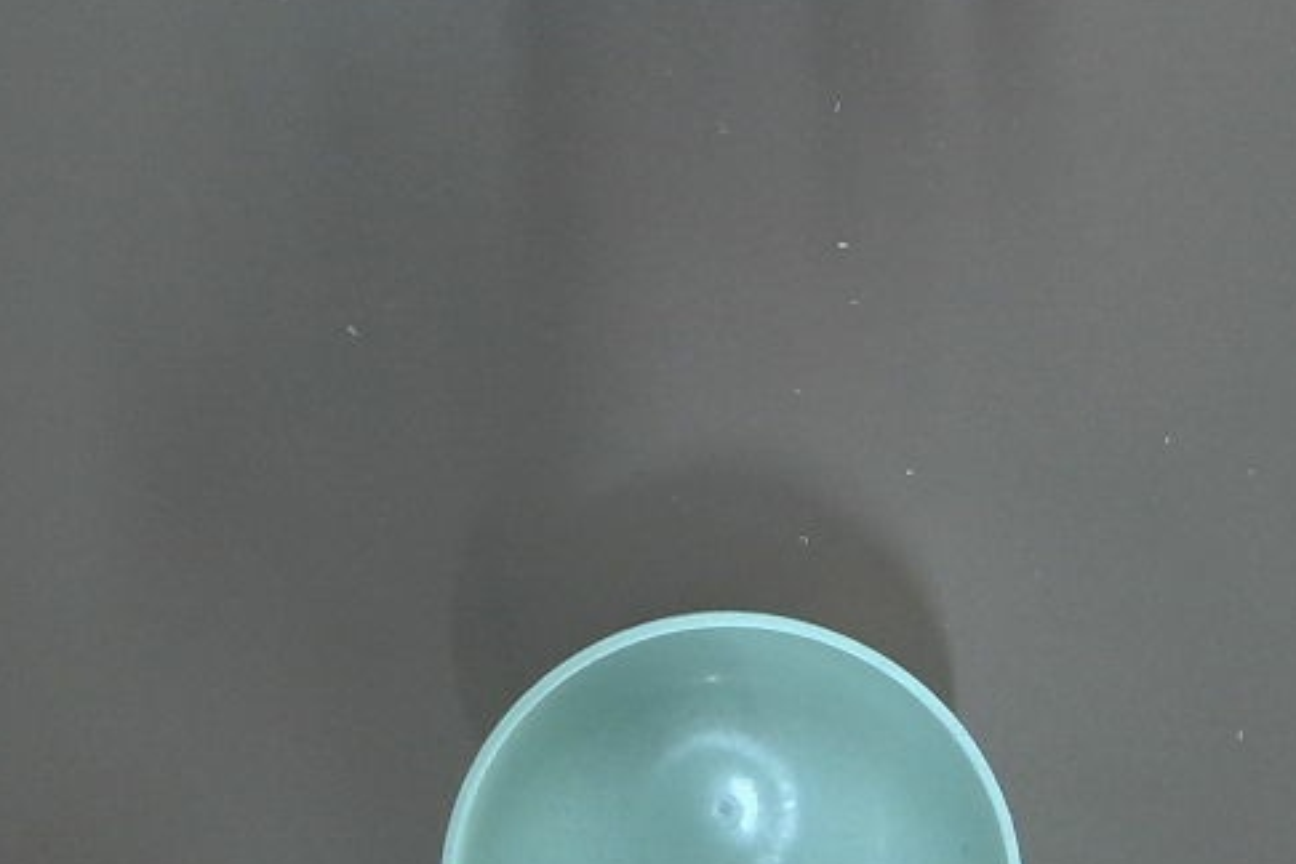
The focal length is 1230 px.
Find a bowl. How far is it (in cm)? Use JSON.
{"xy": [732, 828], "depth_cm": 34.0}
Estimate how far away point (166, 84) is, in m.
0.335
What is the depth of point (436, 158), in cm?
33.5
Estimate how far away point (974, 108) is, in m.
0.331
